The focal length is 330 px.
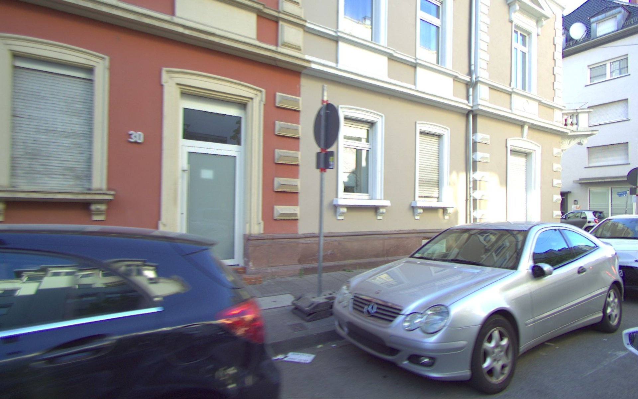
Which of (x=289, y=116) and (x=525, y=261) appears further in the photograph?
(x=289, y=116)

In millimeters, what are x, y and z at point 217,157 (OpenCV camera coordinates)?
(-1950, -811, 6160)

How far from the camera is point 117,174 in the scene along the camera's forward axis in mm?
5111

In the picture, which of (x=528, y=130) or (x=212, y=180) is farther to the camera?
(x=528, y=130)

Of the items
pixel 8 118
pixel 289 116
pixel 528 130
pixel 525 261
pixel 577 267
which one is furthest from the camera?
pixel 528 130

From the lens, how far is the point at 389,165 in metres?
8.03

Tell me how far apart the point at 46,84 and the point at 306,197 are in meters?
4.53

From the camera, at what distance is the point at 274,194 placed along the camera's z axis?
647 cm

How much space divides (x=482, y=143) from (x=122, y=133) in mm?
9173

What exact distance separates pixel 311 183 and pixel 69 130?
13.6 ft

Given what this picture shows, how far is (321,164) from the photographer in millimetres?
4433

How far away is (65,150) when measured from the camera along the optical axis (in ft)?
16.0

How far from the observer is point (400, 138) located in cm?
824

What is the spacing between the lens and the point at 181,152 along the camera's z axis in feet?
19.1

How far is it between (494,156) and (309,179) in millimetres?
6442

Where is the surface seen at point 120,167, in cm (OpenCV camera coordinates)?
(-313, -52, 510)

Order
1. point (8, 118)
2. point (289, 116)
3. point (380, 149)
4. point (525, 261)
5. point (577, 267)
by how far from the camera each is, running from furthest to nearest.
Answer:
point (380, 149) > point (289, 116) > point (8, 118) > point (577, 267) > point (525, 261)

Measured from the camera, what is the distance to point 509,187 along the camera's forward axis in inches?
429

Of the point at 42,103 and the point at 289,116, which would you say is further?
the point at 289,116

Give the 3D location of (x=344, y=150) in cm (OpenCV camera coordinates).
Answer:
(59, -126, 829)

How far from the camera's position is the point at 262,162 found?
6342 mm

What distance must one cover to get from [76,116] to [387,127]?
615 centimetres

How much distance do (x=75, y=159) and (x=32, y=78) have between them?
46.8 inches
